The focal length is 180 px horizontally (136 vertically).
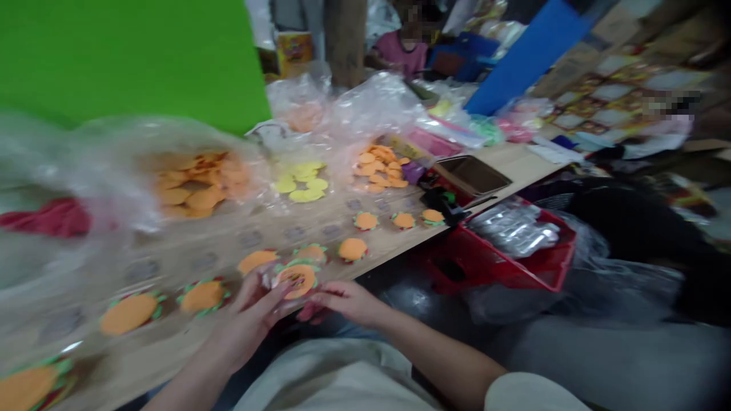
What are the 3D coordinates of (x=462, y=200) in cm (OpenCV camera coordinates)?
(28.8, -1.5, 55.6)

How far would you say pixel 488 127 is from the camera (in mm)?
1096

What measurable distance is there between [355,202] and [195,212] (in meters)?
0.38

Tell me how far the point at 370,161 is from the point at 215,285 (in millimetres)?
568

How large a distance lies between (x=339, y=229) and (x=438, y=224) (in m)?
0.28

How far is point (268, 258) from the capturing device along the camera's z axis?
35.7 centimetres

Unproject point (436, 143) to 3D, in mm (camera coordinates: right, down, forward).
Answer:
(229, -276, 618)

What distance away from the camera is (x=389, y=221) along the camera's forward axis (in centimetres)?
48.9

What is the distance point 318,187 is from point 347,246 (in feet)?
0.84

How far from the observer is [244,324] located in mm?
192

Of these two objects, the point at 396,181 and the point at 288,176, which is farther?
the point at 396,181

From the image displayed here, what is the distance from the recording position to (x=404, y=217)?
0.49m

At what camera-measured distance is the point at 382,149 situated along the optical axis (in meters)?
0.67

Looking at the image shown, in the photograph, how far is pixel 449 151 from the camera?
2.135 ft

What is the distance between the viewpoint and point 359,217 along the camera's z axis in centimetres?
46.8

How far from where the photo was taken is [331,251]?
1.300 feet

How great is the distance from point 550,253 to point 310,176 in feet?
3.17

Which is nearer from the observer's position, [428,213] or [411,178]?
[428,213]

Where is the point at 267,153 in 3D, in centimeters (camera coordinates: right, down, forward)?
(-27.4, -18.0, 48.2)

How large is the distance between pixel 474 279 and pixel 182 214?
106.1 cm
